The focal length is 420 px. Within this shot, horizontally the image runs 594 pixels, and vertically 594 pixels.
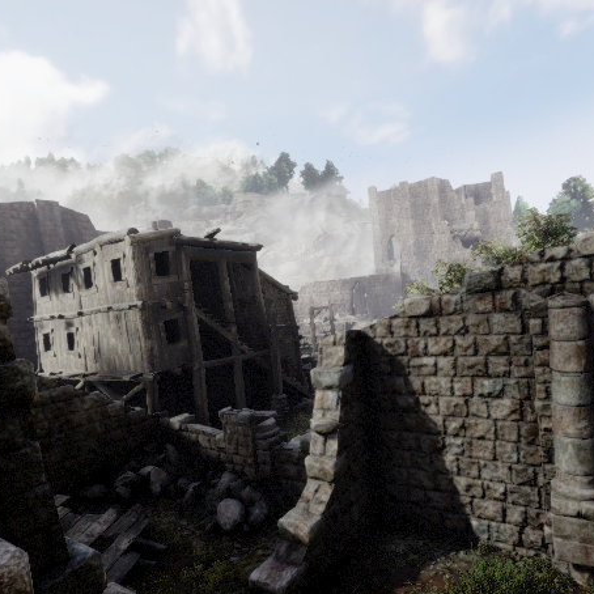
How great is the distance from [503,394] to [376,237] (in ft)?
198

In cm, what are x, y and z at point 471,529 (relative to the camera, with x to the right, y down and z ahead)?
(412, 546, 928)

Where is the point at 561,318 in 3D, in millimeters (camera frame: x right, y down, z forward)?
(4986, 413, 7584)

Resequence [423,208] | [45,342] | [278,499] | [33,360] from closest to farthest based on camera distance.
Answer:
[278,499] < [45,342] < [33,360] < [423,208]

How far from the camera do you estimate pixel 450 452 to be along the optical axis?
31.1ft

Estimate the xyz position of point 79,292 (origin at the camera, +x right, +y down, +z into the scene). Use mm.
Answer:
(-9820, -146, 19631)

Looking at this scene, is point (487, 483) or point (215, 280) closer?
point (487, 483)

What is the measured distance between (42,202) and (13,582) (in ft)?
102

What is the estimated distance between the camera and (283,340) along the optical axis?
2588cm

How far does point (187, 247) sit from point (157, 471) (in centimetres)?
937

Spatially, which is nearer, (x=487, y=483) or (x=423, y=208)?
(x=487, y=483)

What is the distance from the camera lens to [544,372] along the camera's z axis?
26.3ft

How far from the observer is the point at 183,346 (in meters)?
18.1

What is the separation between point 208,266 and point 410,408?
15115 mm

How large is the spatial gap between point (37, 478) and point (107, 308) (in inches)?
550

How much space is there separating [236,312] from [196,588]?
1578 centimetres

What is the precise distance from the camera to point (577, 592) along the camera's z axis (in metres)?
7.34

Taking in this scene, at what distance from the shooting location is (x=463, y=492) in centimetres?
935

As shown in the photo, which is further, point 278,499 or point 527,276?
point 278,499

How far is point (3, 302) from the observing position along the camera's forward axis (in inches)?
181

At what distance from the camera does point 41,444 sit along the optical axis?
12.9 m

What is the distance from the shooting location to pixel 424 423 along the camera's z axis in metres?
9.84

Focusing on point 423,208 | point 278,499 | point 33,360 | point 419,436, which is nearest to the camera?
point 419,436
